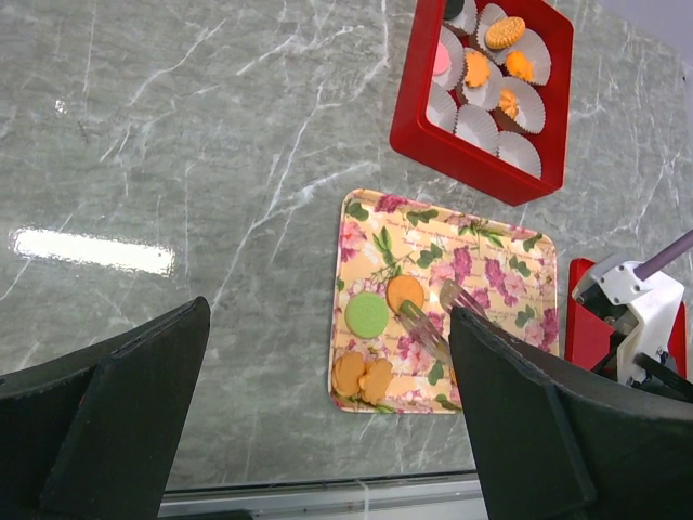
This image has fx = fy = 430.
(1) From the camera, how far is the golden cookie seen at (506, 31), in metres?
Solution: Approx. 0.528 metres
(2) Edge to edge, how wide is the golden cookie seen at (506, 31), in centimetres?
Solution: Approx. 5.1 centimetres
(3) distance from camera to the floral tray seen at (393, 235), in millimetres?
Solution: Approx. 445 millimetres
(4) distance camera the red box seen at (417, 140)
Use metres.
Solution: Approx. 0.435 metres
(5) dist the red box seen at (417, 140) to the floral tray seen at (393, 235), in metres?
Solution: Approx. 0.101 metres
